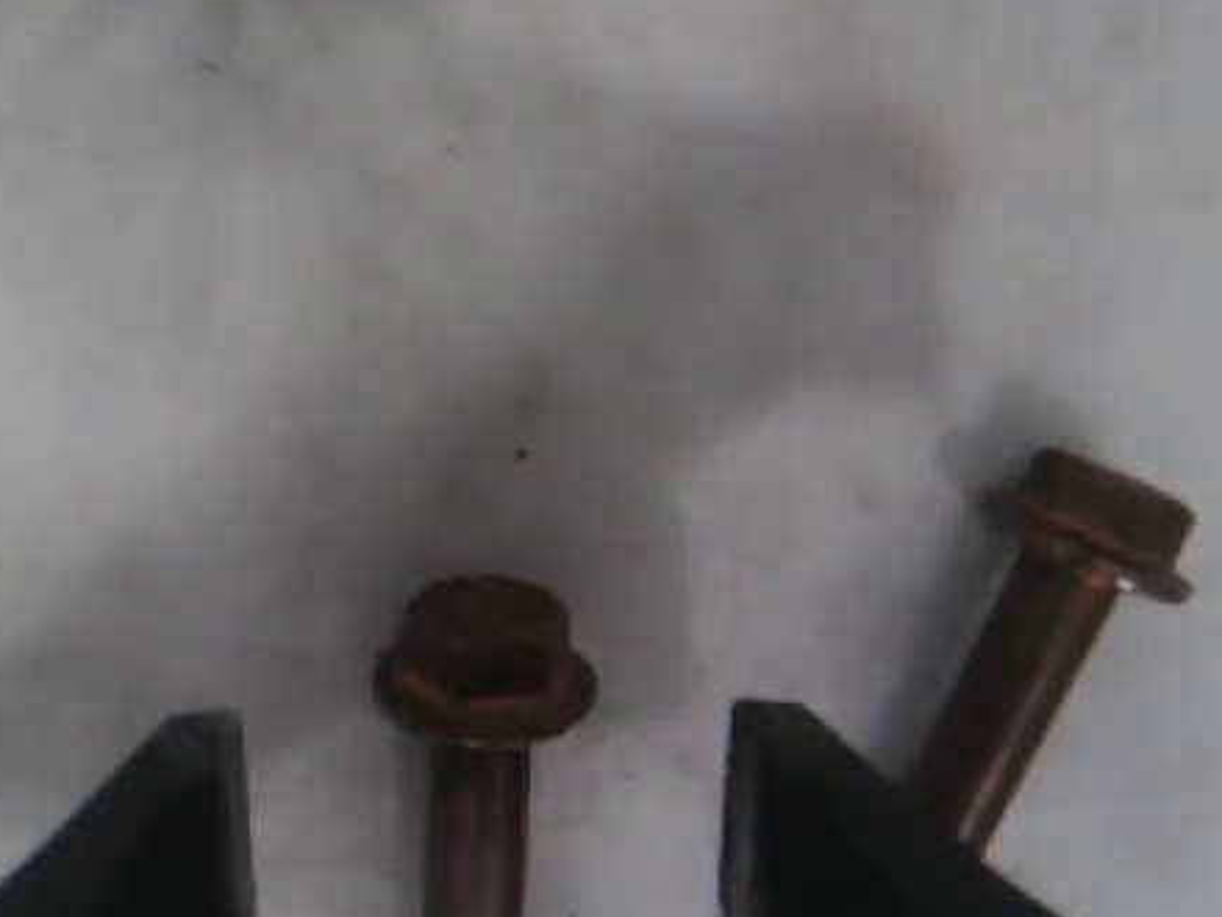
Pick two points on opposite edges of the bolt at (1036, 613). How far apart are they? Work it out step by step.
Actual size ≈ 3.6 cm
Edge pixels: (913, 765), (1141, 485)
Apparent size = √((1141 - 913)² + (765 - 485)²) = 361 px
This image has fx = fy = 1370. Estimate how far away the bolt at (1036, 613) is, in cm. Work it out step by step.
Distance from the camera = focal length · actual size / apparent size = 1370 · 3.6 / 361 = 13.7 cm
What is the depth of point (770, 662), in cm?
13.9
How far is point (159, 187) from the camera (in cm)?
11.3
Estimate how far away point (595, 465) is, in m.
0.129
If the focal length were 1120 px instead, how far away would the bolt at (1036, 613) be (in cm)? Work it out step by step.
Distance from the camera = focal length · actual size / apparent size = 1120 · 3.6 / 361 = 11.2 cm
